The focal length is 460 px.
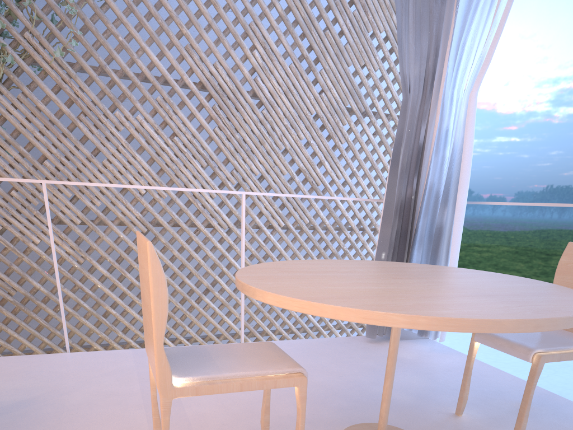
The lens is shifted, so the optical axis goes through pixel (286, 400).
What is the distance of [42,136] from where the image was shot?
2.44m

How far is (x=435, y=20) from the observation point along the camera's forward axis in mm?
1359

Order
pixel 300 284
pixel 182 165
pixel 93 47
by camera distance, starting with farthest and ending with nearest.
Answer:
pixel 182 165 → pixel 93 47 → pixel 300 284

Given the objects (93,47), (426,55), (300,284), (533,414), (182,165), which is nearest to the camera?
(300,284)

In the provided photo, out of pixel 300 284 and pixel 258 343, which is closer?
pixel 300 284

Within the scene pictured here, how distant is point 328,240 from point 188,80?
1342mm

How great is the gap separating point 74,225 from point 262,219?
2.06 meters

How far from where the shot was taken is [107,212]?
2761 mm

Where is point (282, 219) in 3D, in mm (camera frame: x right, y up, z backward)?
(-25, 1263, -3214)

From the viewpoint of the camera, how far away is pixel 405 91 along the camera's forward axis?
4.58ft

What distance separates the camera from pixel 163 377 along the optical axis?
644mm

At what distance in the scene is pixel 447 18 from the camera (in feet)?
4.47

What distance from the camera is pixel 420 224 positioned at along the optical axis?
154 cm

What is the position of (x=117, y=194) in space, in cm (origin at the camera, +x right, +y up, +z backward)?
(-99, 121, -269)

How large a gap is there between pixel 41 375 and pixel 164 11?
12.0 ft

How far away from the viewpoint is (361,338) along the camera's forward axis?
1750 mm

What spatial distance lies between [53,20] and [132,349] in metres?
2.11

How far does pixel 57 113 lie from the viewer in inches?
97.7

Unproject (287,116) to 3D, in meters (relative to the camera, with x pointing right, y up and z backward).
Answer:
(0.01, 1.83, -2.97)

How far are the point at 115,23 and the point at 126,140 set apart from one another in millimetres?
542

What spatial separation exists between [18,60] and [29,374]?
6.63 feet

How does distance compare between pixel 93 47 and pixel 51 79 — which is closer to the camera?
pixel 93 47

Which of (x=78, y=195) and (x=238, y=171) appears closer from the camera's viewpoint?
(x=78, y=195)
